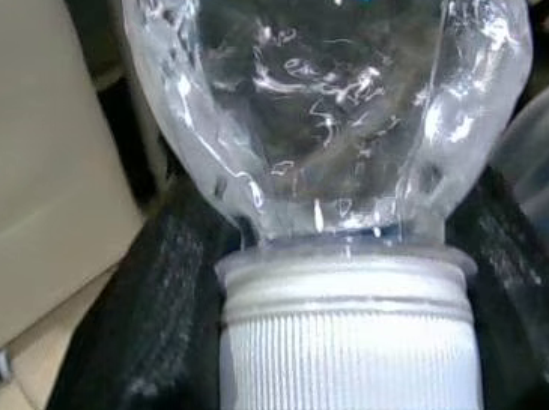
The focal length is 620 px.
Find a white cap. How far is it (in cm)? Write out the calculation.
Location: (354, 338)
Edge pixels: (221, 340), (473, 335)
Apparent size = sqrt((473 - 221)**2 + (340 - 335)**2) = 252 px
Actual size ~ 2.6 cm
Depth = focal length * actual size / apparent size = 620 * 2.6 / 252 = 6.4 cm
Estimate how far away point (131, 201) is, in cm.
88.7
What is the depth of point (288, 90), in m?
0.074
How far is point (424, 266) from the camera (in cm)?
6.2
